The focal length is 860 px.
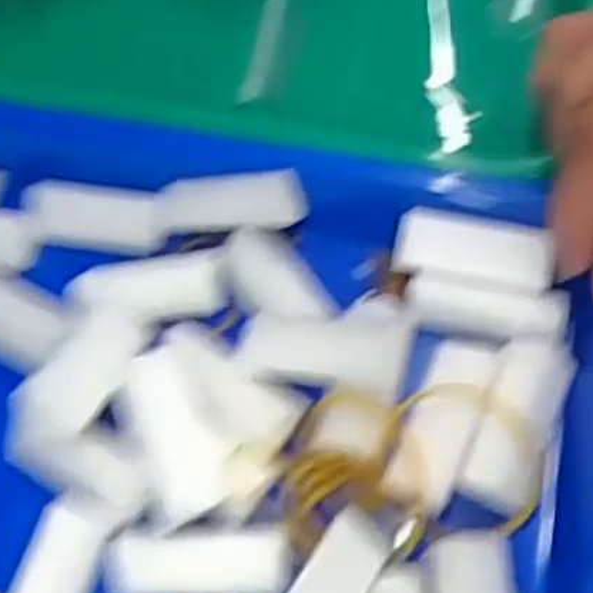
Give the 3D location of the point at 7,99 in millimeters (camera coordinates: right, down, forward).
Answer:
(-104, -71, 301)

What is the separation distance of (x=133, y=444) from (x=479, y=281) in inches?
4.43

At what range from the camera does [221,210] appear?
0.279m

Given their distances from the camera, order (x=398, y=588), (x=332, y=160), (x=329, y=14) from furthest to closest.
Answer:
1. (x=329, y=14)
2. (x=332, y=160)
3. (x=398, y=588)

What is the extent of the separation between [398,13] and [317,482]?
211 millimetres

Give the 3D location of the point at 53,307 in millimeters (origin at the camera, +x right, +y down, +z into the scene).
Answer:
(-80, 3, 285)

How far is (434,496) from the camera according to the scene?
0.244 metres

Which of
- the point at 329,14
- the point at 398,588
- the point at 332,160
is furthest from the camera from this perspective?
the point at 329,14

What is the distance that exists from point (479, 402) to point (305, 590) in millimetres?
67

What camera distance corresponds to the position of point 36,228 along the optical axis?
0.966 feet

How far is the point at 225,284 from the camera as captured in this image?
279 mm

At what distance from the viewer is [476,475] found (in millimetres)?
242

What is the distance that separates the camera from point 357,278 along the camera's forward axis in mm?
282

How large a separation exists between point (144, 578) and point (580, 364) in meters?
0.136

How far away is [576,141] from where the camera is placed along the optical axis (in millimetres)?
235

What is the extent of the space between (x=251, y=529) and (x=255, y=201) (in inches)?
3.84

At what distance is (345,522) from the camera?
0.780ft

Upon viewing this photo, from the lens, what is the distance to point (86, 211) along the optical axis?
0.956 ft

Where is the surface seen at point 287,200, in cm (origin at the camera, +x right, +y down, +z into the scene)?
(-0.3, -3.1, 27.1)

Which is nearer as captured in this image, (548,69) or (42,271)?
(548,69)

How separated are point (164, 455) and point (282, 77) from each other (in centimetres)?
16.4

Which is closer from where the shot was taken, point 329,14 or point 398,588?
point 398,588

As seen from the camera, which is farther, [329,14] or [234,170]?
[329,14]
